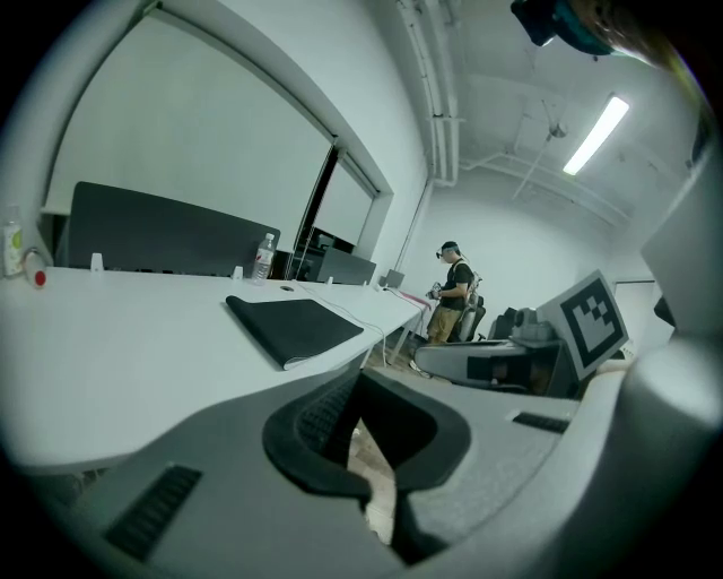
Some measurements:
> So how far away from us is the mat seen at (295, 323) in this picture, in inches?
~19.2 inches.
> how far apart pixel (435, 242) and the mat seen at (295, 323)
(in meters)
~2.988 meters.
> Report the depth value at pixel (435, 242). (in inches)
~113.7 inches.
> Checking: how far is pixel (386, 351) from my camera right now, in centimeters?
~219.1 centimeters.
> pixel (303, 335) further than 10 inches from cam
Yes.
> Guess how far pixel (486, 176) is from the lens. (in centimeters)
~248.4 centimeters.
